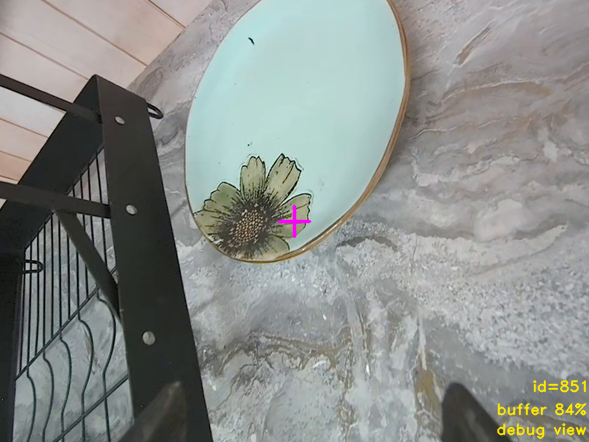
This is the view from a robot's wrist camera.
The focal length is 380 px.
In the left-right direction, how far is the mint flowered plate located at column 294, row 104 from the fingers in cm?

Close to 1.0 centimeters to the left.

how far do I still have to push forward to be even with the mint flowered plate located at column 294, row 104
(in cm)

I'd say 22.3 centimeters.

